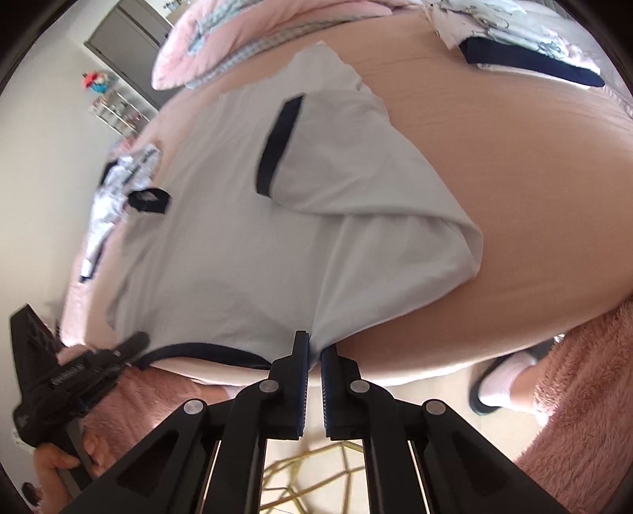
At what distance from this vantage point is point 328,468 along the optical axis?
46.0cm

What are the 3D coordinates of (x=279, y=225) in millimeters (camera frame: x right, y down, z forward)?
(-24, -32, 155)

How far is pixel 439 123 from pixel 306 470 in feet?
2.354

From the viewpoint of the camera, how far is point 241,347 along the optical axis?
0.449 ft

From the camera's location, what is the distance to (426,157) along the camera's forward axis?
0.452 feet

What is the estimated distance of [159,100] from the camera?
1.655 m

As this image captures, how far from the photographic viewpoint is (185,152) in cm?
32.5

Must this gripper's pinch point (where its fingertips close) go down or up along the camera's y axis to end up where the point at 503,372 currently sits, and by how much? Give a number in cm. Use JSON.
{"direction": "down", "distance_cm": 14.5}

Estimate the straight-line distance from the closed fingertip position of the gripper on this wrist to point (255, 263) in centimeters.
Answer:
6.4

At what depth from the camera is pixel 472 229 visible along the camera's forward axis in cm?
9.7

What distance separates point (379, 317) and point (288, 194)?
0.317ft

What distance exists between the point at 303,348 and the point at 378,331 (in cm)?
3.8

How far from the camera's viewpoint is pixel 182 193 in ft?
0.774

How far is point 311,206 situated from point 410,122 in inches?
4.42

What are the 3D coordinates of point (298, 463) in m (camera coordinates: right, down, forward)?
(-0.045, 0.480, 0.486)

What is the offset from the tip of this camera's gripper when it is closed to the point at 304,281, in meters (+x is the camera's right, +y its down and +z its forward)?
(-0.007, -0.033, 0.004)

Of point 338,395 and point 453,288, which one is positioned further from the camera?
point 453,288

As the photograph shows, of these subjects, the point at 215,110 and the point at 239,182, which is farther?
the point at 215,110

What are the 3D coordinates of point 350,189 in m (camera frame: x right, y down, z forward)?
(0.019, -0.048, 0.130)

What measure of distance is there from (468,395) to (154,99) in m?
3.151

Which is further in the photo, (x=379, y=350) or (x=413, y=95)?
(x=413, y=95)

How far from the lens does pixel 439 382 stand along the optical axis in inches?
17.13

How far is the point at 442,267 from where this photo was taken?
3.83 inches

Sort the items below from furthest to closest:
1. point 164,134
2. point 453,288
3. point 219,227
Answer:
point 164,134 → point 219,227 → point 453,288

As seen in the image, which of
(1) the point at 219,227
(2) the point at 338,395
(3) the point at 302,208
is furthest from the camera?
(1) the point at 219,227

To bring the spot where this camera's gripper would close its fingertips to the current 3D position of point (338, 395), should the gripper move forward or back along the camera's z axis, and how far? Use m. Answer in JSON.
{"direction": "back", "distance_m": 0.054}

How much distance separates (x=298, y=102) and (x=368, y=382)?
0.192 metres
